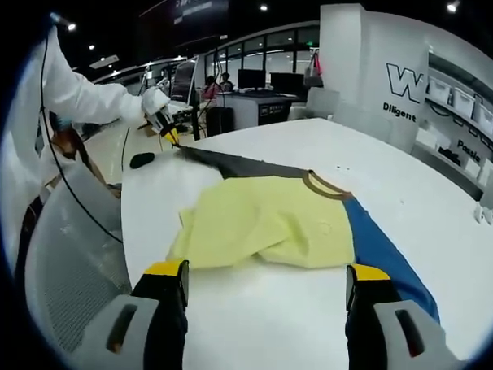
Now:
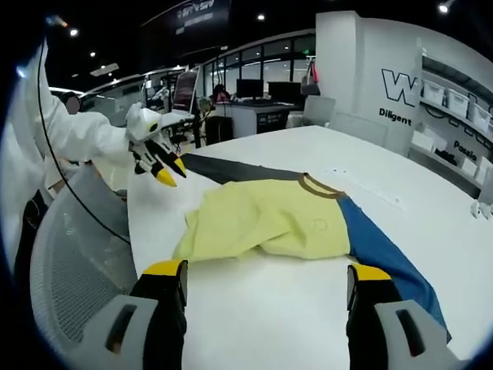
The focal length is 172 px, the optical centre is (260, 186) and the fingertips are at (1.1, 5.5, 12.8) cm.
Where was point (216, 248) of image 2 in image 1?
[211, 254]
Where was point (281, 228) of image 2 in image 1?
[282, 233]
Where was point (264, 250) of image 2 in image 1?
[263, 257]
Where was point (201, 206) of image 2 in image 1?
[197, 204]
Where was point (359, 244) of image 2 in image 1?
[364, 252]
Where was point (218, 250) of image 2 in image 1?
[214, 254]
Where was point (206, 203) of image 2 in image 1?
[203, 201]
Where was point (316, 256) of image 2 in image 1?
[318, 265]
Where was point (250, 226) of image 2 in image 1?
[250, 229]
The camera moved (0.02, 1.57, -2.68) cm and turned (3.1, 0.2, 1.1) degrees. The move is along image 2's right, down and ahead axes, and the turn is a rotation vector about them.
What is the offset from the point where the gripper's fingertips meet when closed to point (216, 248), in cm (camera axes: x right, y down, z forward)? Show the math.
Same point in image 1: (211, 254)
Lens distortion: too large to triangulate
Depth by eye ≈ 23.2 cm
Right of the camera ≈ -6.4 cm
Down from the camera ≈ 8.9 cm
Offset = (right, down, depth) − fingertips = (-6.4, 8.9, 23.2) − (1.1, 5.5, 12.8) = (-7.5, 3.4, 10.4) cm
Would the fingertips close on that exact spot? no
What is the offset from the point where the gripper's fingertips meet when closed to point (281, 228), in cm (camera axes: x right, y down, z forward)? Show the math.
Same point in image 1: (282, 233)
Lens distortion: small
Without the rotation = (282, 233) rotated by (-3.1, -0.2, -1.1) degrees = (283, 243)
Parallax in y = 243 − 228 = 15 px
Pixels from centre = 243 − 186 = 57 px
Depth = (focal length × move down − pixels from centre × move ahead) ÷ parallax = (172 × 1.57 − 57 × (-2.68)) ÷ 15 = (270.04 − (-152.76)) ÷ 15 = 422.8 ÷ 15 = 28.2 cm
Right of the camera ≈ 3.5 cm
Down from the camera ≈ 7.2 cm
Offset = (right, down, depth) − fingertips = (3.5, 7.2, 28.2) − (1.1, 5.5, 12.8) = (2.4, 1.7, 15.4) cm
Would the fingertips close on that exact spot? no
